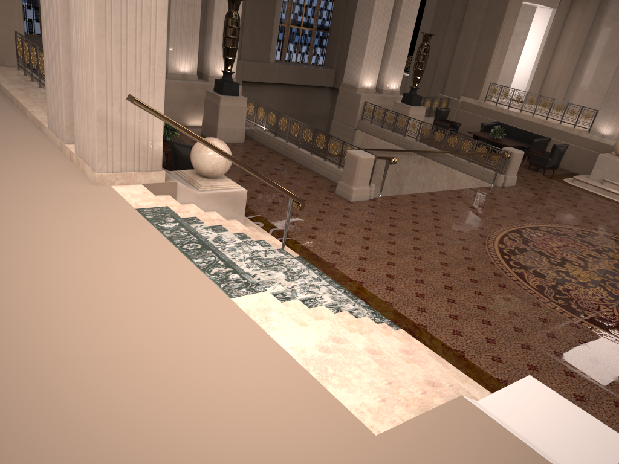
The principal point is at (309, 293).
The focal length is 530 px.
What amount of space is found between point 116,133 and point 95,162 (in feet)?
1.16

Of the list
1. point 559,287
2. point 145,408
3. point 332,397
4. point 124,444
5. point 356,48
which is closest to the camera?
point 124,444

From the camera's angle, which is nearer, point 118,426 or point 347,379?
point 118,426

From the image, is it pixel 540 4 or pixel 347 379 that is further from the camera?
pixel 540 4

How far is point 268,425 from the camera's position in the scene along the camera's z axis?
2826 millimetres

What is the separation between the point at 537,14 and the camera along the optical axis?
63.8ft

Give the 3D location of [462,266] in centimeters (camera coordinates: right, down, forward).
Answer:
(223, -39, 776)

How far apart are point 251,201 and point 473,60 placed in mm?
12631

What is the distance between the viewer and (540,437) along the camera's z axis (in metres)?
3.36

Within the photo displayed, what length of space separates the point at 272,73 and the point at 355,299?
55.9 feet

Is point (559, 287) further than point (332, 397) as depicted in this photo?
Yes

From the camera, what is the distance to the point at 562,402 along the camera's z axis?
12.3 feet

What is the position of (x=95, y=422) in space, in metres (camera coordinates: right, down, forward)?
(-1.06, 0.64, 2.64)

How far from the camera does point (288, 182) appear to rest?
986 cm

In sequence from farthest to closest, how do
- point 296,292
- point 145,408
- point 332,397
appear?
point 296,292
point 332,397
point 145,408

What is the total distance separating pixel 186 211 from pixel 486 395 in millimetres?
3495

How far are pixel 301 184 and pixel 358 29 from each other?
742cm

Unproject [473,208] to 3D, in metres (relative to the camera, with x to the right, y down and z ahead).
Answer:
(3.21, -1.65, 10.43)

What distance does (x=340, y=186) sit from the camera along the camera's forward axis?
9.66 metres

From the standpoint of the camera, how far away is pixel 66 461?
240 centimetres

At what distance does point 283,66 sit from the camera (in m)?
20.8

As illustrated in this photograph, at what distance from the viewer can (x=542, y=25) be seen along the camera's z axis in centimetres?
1937

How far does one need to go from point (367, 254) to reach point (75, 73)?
13.8 ft
